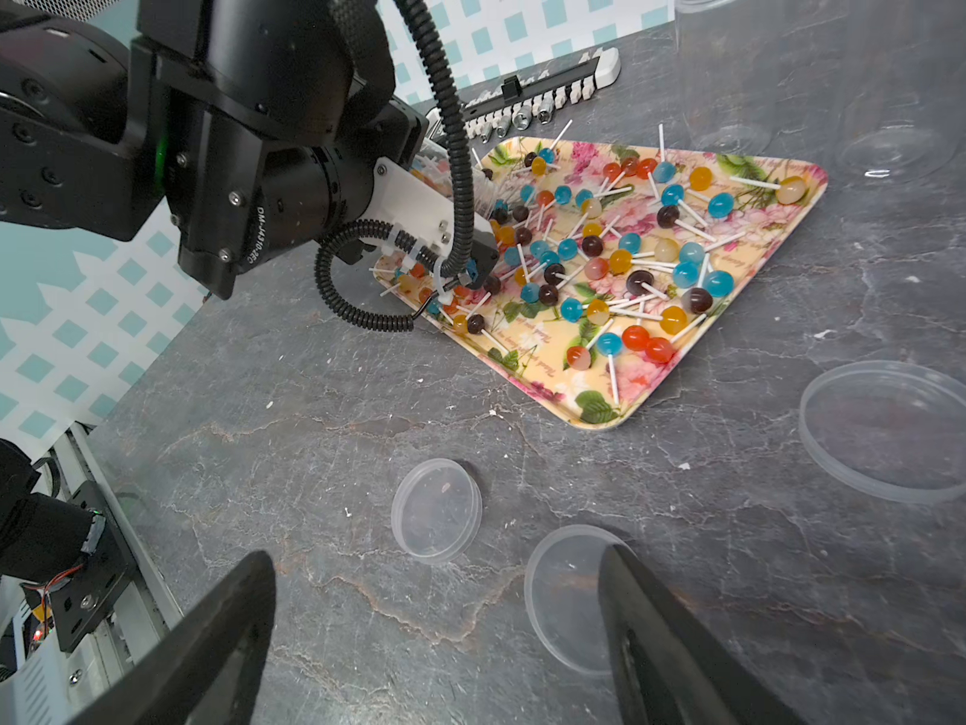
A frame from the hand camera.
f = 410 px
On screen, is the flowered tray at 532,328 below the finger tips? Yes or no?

No.

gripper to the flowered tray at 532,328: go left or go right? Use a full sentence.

Measured against the claw, the flowered tray at 532,328 lies right.

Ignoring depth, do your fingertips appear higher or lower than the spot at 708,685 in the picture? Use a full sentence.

The fingertips are higher in the picture.

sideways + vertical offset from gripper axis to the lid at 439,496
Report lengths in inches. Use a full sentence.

Aligning the claw with the lid at 439,496 in the end effector's frame takes 0.1 inches to the right and 4.0 inches down.

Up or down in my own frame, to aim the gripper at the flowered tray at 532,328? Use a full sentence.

To aim directly at the flowered tray at 532,328, the end effector must shift, in its own frame, down.

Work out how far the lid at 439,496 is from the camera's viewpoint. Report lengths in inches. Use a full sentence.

In this image, the depth of the lid at 439,496 is roughly 10.0 inches.

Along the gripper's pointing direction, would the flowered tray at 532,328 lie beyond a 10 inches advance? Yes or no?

No

